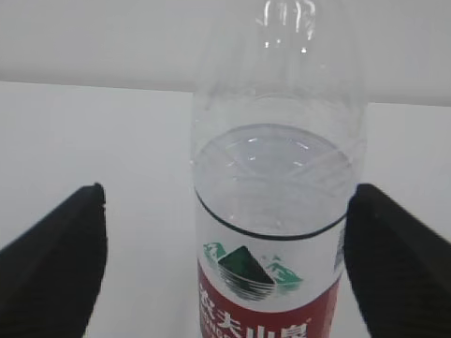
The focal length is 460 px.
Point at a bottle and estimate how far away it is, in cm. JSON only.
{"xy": [277, 179], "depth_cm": 14.7}
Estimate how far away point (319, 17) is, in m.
0.412
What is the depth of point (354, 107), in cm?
43.5
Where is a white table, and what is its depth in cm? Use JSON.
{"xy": [37, 141], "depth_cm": 39.0}
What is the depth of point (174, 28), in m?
0.435
